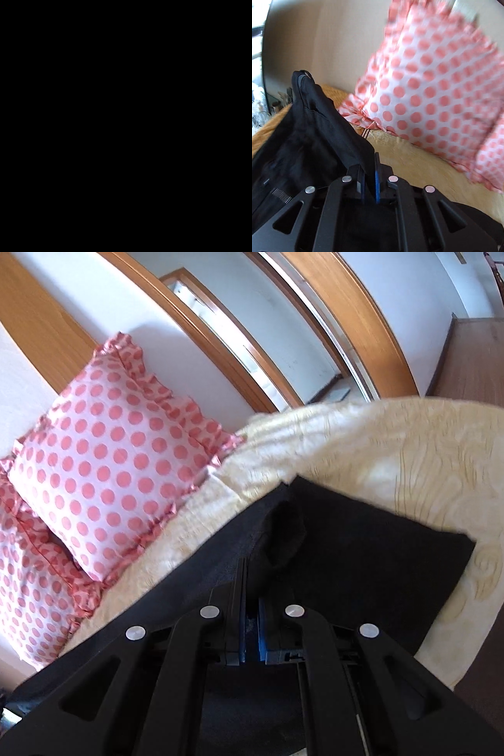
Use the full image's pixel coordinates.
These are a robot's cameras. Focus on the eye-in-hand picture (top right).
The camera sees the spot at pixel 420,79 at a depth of 26.4 centimeters.
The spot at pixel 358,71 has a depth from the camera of 40.2 centimeters.
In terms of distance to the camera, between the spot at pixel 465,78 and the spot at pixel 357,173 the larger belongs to the spot at pixel 465,78.
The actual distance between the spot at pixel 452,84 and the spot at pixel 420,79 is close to 9.1 centimeters.
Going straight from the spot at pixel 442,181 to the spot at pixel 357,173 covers 30.2 centimeters.
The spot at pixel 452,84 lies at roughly 24.9 centimeters from the camera.
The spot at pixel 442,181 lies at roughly 27.5 centimeters from the camera.
